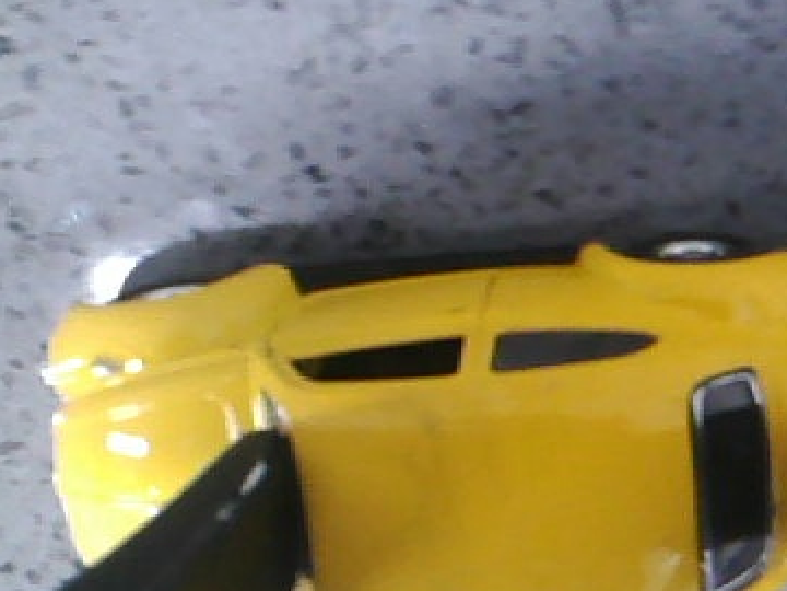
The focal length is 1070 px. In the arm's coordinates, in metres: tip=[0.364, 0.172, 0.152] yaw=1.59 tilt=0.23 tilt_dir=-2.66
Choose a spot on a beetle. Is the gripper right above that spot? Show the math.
Beetle: at (517, 519)
Where the gripper would land: (578, 502)
Error right in the picture ≈ -0.006 m
Error up in the picture ≈ 0.002 m
Picture right, in the arm's axes = (cos(yaw), sin(yaw)) = (cos(1.59), sin(1.59)) = (-0.019, 1.000)
Picture up, in the arm's axes = (-sin(yaw), cos(yaw)) = (-1.000, -0.019)
Move = error right × picture right + error up × picture up = -0.006 × (-0.019, 1.000) + 0.002 × (-1.000, -0.019) = (-0.002, -0.006) m
New position = tip + move = (0.364, 0.172) + (-0.002, -0.006) = (0.362, 0.166) m
Length of the move = √((-0.002)² + (-0.006)²) = 0.006 m
Lined up (within 0.02 m)? 0.006 < 0.02, so yes
